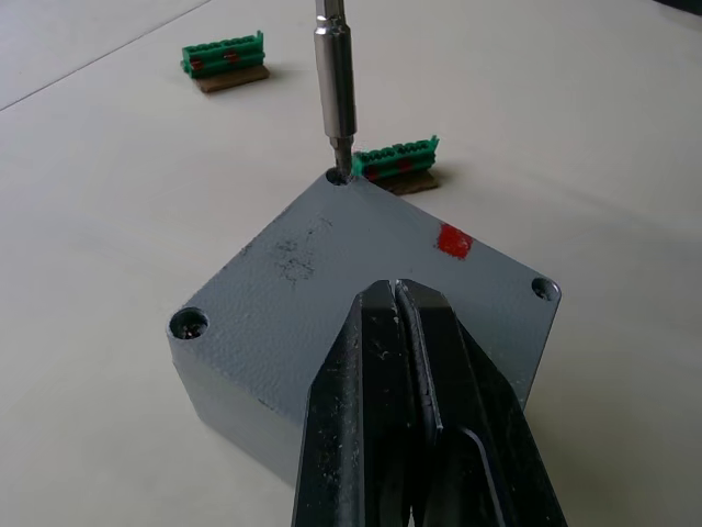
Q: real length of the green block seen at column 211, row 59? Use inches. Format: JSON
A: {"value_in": 1.8}
